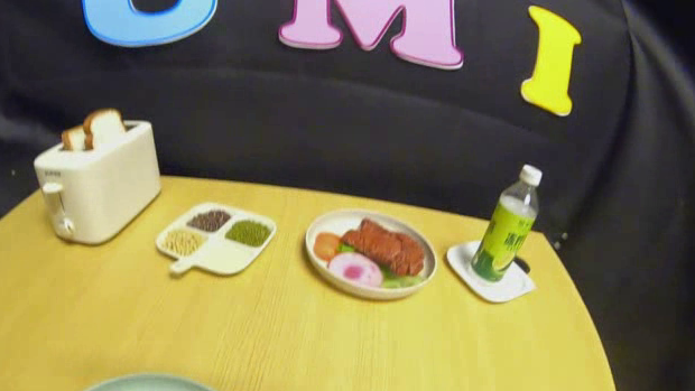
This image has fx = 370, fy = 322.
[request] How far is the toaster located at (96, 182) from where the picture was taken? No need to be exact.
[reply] I'd say 0.45 meters.
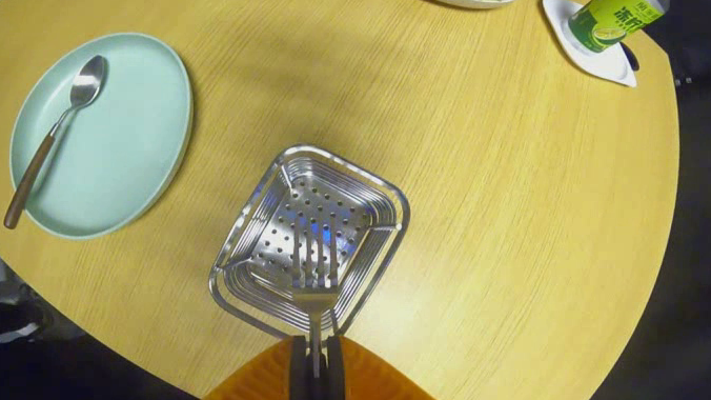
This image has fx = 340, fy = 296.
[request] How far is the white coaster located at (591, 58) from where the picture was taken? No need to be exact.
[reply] I'd say 0.31 meters.
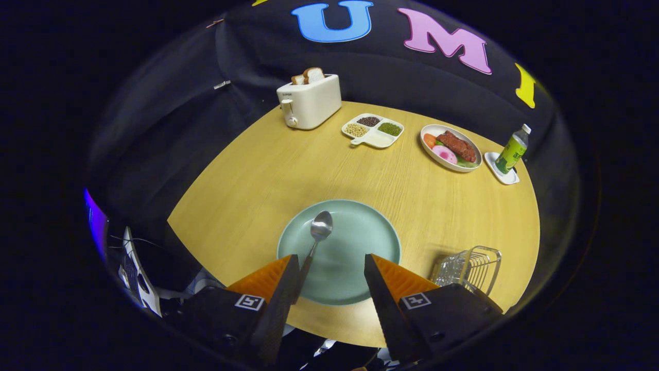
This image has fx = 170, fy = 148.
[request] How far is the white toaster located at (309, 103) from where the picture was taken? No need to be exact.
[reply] I'd say 0.41 meters.
